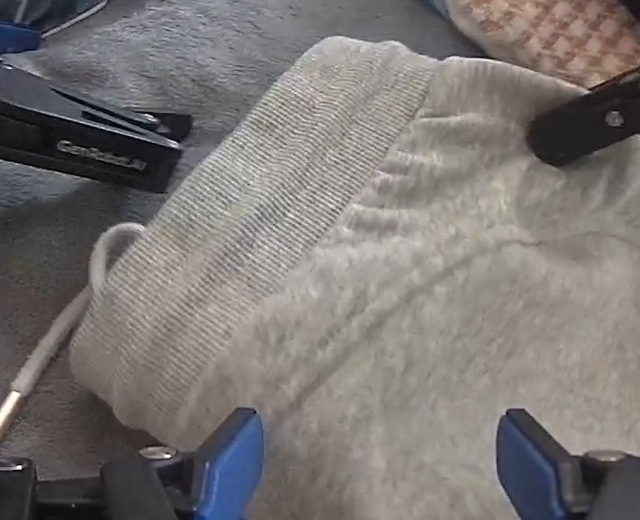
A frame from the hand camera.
Need the farther of the spot at (21, 207) and the spot at (48, 149) from the camera. Use a full sentence.
Measured from the camera, the farther of the spot at (21, 207) and the spot at (48, 149) is the spot at (21, 207).
What depth would a depth sensor at the camera report for the spot at (11, 156)? (in cm) Round it. Use a full sentence.
From where the picture was taken, the spot at (11, 156) is about 19 cm away.
Which one is less deep in the scene, the spot at (137, 219) or the spot at (40, 376)? Use a full sentence.
Comparing the spot at (137, 219) and the spot at (40, 376), the smaller distance from the camera belongs to the spot at (40, 376).
is the camera less than 5.5 cm away from the spot at (580, 512)
Yes or no?
no
Give the depth of the spot at (29, 418) relative to the camera. (in cm) Round it. Use a full sentence.
Seen from the camera, the spot at (29, 418) lies at a depth of 19 cm.
Next, the distance between the spot at (580, 512) and the spot at (137, 219). (in cm) Round it. Use a full sentence.
A string stretched from the spot at (580, 512) to the spot at (137, 219) would measure 19 cm.
